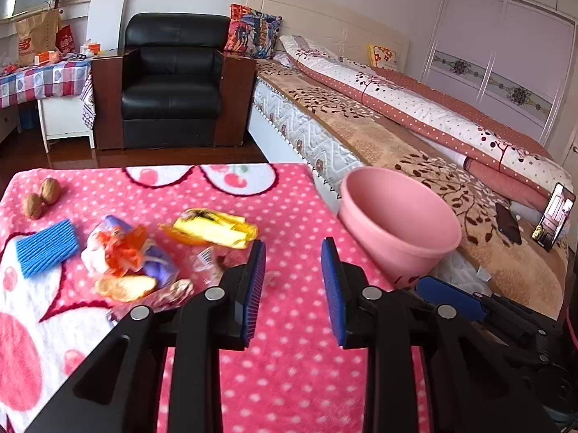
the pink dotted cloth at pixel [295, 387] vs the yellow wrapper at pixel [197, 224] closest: The pink dotted cloth
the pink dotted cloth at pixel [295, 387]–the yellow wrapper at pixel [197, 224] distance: 18 centimetres
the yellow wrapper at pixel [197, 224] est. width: 3 centimetres
